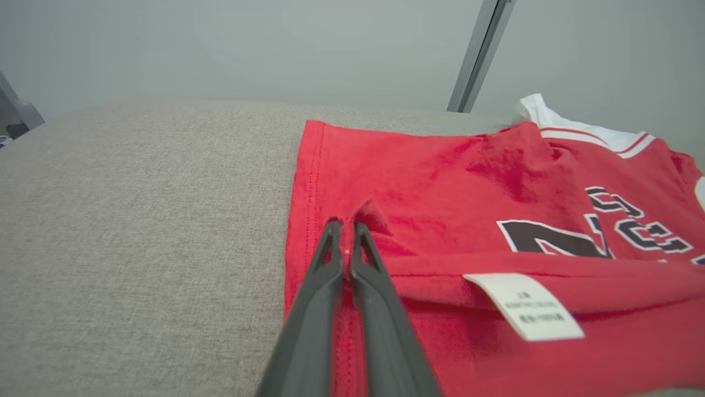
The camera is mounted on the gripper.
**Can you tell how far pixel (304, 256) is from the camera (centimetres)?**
Approximately 14.9 centimetres.

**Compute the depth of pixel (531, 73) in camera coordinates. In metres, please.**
Estimated at 0.600 metres.

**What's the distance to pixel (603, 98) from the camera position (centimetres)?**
Pixel (603, 98) sits about 64.0 centimetres away.

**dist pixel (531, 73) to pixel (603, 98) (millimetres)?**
They're about 219 millimetres apart.

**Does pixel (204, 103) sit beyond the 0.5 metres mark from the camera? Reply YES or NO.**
NO

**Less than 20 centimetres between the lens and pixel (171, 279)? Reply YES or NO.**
YES

